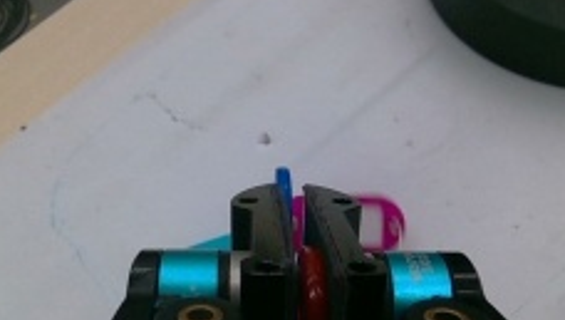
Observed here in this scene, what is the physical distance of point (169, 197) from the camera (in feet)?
0.745

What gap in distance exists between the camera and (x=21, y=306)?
21.2 cm

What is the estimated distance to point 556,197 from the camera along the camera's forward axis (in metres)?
0.202

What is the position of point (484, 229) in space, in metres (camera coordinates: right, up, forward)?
(0.073, -0.026, 0.200)

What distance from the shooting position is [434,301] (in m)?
0.074

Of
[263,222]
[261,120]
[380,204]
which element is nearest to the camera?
[263,222]

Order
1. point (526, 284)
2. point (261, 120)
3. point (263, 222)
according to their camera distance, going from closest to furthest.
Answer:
1. point (263, 222)
2. point (526, 284)
3. point (261, 120)

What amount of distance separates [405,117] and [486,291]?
7.7cm

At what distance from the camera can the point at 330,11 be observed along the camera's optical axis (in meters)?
0.264

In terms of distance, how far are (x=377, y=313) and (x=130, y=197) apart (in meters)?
0.170

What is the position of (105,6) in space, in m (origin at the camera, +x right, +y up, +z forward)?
(-0.105, 0.090, 0.316)

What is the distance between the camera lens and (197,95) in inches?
9.92

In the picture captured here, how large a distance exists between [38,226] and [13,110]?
0.279 feet

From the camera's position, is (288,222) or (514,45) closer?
(288,222)

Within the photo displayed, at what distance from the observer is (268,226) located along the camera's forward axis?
0.311 feet

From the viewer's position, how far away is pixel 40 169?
24.5 centimetres

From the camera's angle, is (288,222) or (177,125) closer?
(288,222)

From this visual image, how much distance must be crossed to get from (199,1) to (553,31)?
0.538 ft

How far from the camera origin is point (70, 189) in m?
0.237

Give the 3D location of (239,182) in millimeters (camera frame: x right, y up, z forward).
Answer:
(-19, -10, 225)

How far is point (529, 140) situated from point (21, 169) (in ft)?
0.725

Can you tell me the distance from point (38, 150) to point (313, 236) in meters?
0.195

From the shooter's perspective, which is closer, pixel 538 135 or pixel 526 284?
pixel 526 284
